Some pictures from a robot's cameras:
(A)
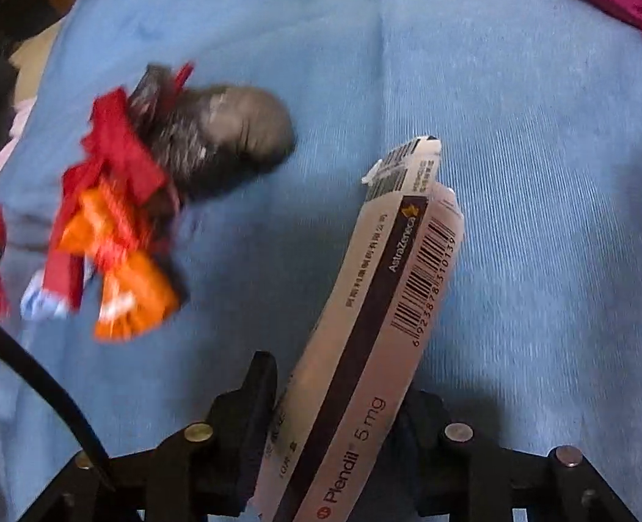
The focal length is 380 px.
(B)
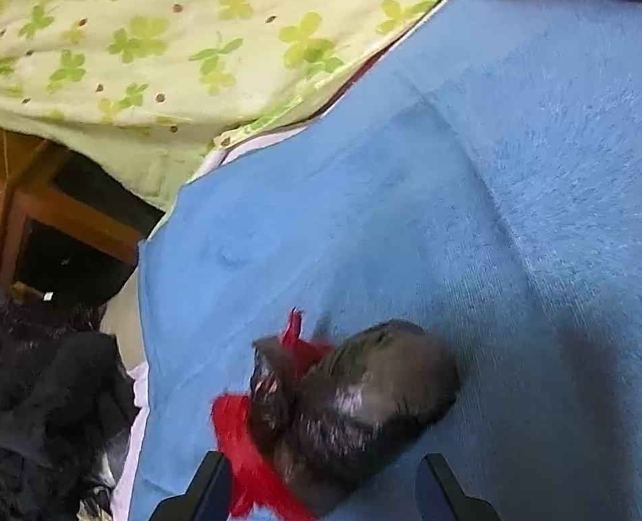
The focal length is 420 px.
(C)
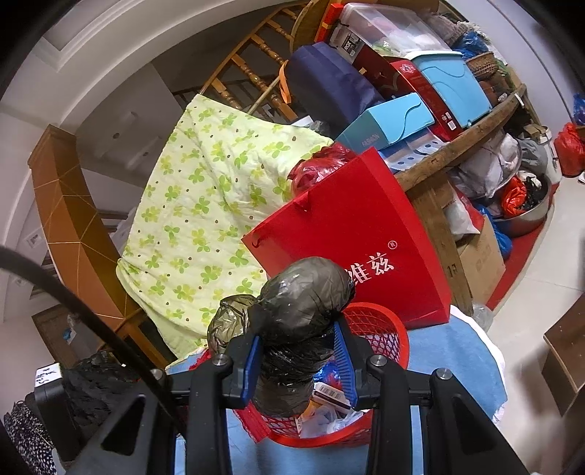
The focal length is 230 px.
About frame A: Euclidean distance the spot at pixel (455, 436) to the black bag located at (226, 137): 135 mm.
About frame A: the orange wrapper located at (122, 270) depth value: 148 mm.
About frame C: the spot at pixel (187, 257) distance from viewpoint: 1180 mm.
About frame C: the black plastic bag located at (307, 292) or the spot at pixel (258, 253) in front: The black plastic bag located at (307, 292).
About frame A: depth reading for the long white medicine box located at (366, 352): 90 mm.
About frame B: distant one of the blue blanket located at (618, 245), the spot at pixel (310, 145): The spot at pixel (310, 145).
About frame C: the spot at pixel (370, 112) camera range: 445 mm.
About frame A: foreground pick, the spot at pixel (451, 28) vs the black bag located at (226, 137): The black bag located at (226, 137).
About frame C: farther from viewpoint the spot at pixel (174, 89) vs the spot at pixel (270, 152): The spot at pixel (174, 89).
